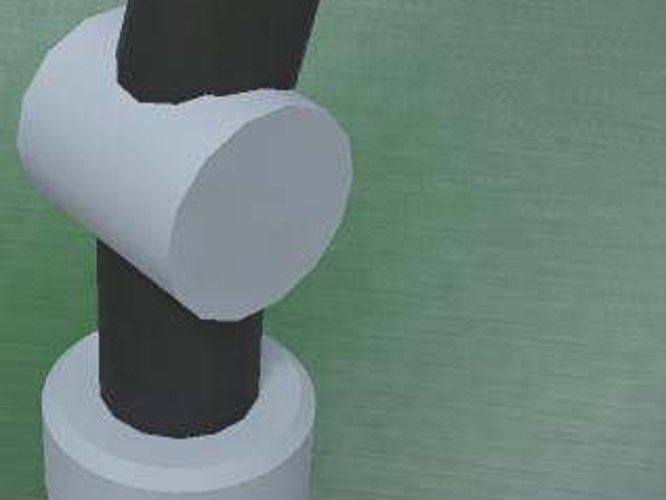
depth of the spot at pixel (263, 417) (centimetres) = 41.3
viewer distance to the spot at pixel (341, 106) (centimetres) = 61.3
camera range to the spot at pixel (284, 112) (centimetres) = 35.3
farthest of the spot at pixel (333, 410) and the spot at pixel (341, 171) = spot at pixel (333, 410)
estimated depth of the spot at pixel (158, 293) (centimetres) = 37.9
the spot at pixel (158, 293) / the spot at pixel (333, 410) distance (centimetres) = 10.7
depth at the spot at pixel (282, 158) (centimetres) = 36.0
